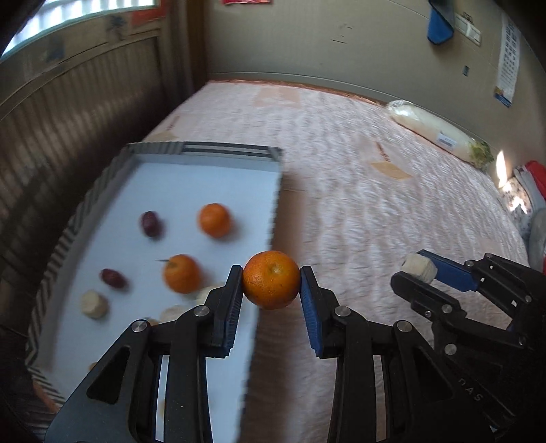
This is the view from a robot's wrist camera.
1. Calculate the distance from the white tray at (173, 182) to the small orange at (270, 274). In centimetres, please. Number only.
19.5
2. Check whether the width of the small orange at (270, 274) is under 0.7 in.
No.
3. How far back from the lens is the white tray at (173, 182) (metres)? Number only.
0.238
